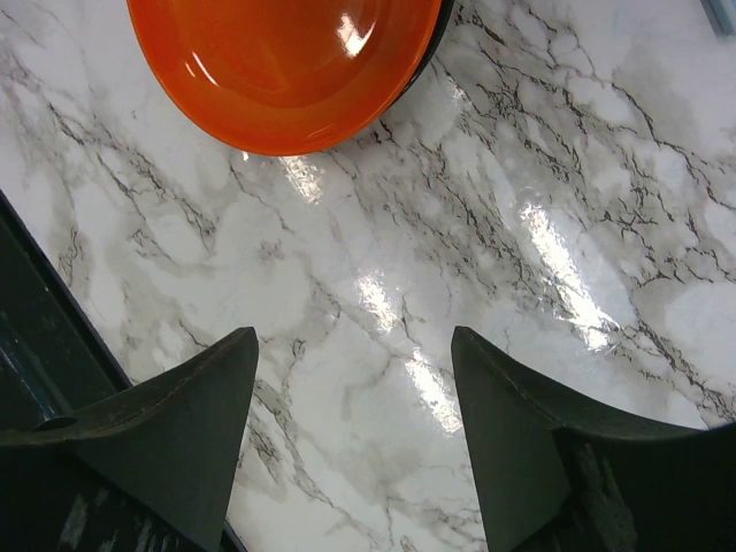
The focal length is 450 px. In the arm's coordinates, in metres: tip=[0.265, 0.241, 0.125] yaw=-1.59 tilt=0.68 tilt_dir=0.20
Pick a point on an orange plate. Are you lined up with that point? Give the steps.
Orange plate: pixel (280, 77)
Going straight down, the gripper lands at: (393, 271)
Offset right in the image ≈ -0.054 m
Offset up in the image ≈ 0.102 m
Image right, in the arm's axes = (cos(yaw), sin(yaw)) = (cos(-1.59), sin(-1.59)) = (-0.019, -1.000)
Image up, in the arm's axes = (-sin(yaw), cos(yaw)) = (1.000, -0.019)
Move = offset right × image right + offset up × image up = -0.054 × (-0.019, -1.000) + 0.102 × (1.000, -0.019) = (0.103, 0.052) m
New position = tip + move = (0.265, 0.241) + (0.103, 0.052) = (0.368, 0.293) m
Length of the move = √(0.103² + 0.052²) = 0.115 m
Lined up (within 0.02 m)? 0.115 ≥ 0.02, so no
